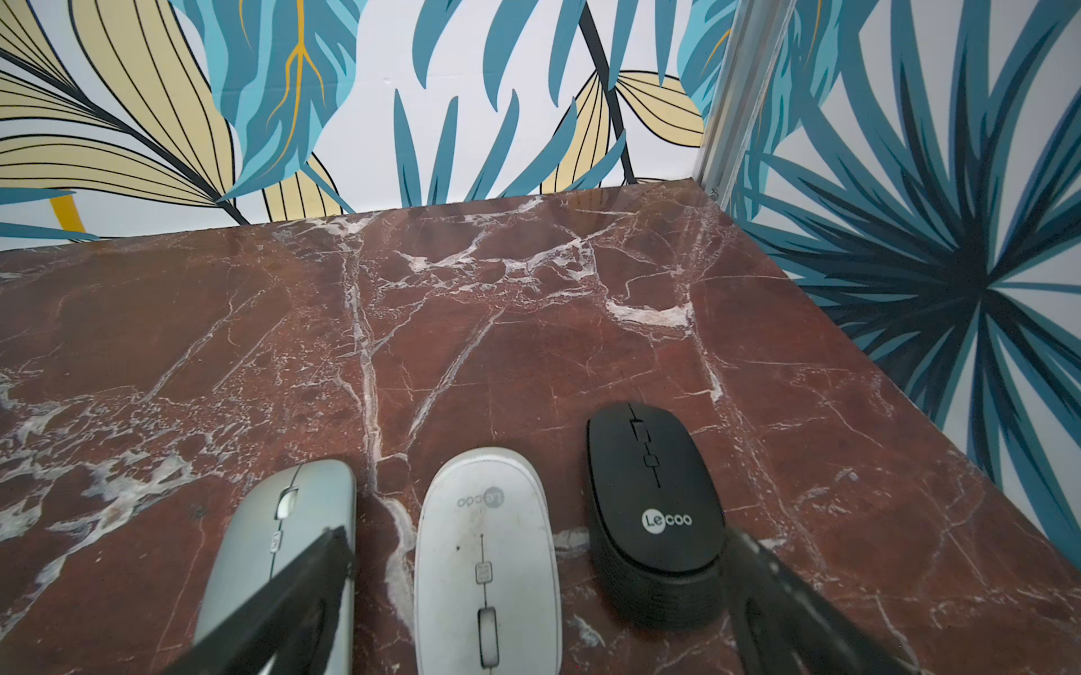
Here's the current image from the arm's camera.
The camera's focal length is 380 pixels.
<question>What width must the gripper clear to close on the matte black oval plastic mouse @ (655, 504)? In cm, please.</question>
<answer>My estimate is 5.7 cm.</answer>
